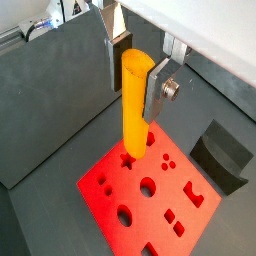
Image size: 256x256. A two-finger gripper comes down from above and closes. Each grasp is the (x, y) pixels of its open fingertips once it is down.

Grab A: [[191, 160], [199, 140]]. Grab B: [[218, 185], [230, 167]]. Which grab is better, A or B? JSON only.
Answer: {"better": "B", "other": "off_balance"}

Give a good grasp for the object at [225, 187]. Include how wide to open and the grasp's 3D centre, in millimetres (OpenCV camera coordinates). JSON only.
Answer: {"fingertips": [[216, 184], [225, 164]], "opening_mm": 54, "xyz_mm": [236, 83, 381]}

